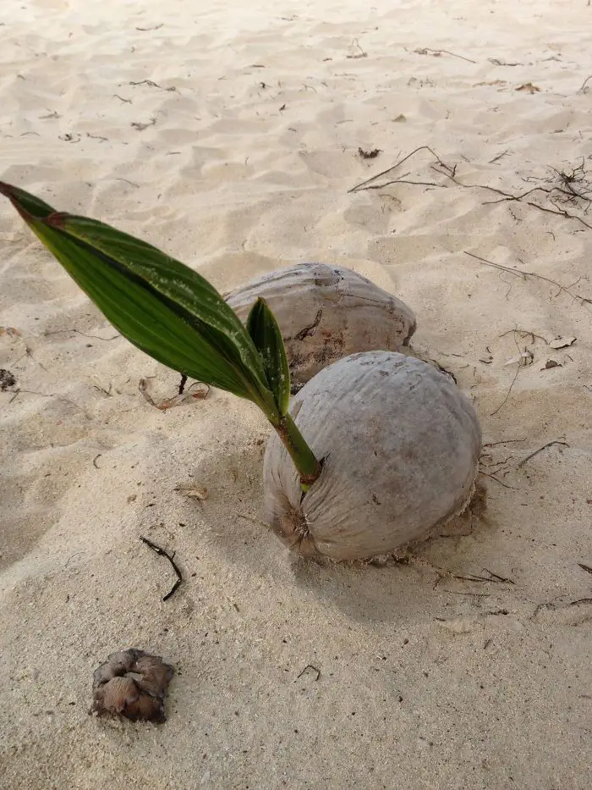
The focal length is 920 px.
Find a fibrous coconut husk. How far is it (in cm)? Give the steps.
Pixel: (374, 458)
Edge pixels: (284, 541), (453, 383)
Apparent span = √((453 − 284)² + (541 − 383)²) = 231 px
Actual span ≈ 21.3 cm
Depth = focal length × actual span ÷ apparent span = 920 × 21.3 ÷ 231 = 84.8 cm
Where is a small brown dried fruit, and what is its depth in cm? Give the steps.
Pixel: (132, 687)
Edge pixels: (93, 691), (169, 681)
Apparent span = √((169 − 93)² + (691 − 681)²) = 77 px
Actual span ≈ 6.4 cm
Depth = focal length × actual span ÷ apparent span = 920 × 6.4 ÷ 77 = 76.5 cm
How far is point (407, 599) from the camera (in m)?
0.859
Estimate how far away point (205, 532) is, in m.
0.913
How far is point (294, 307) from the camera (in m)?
1.077
